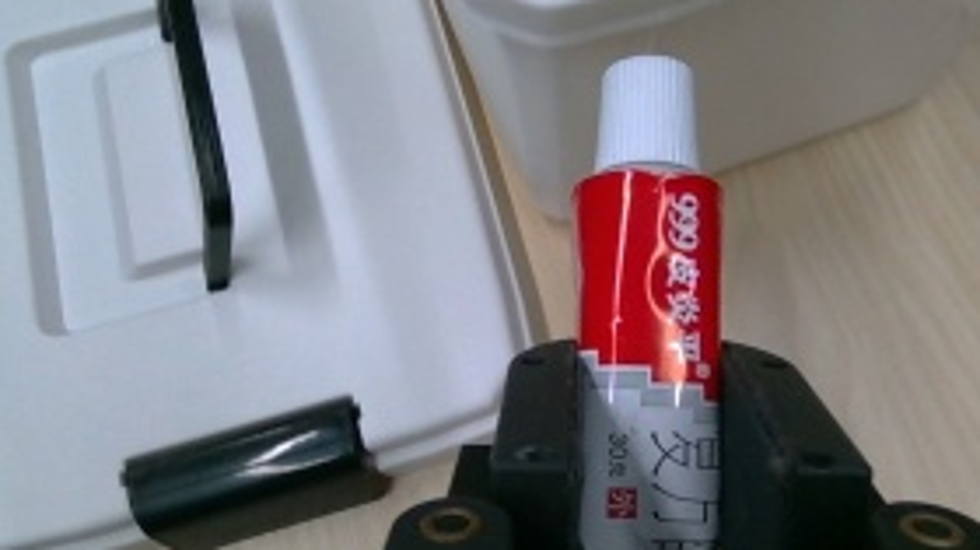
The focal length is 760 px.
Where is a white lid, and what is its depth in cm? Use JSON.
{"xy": [645, 138], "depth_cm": 10.6}
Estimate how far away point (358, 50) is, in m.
0.258
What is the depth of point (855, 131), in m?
0.282
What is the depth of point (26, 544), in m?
0.218
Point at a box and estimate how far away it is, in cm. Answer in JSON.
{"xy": [820, 19], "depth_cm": 19.4}
